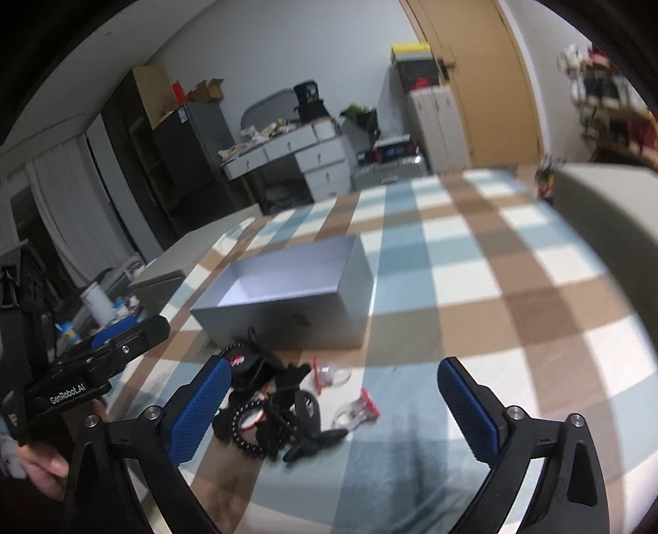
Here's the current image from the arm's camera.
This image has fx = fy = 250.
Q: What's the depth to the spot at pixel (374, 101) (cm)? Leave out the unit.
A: 163.9
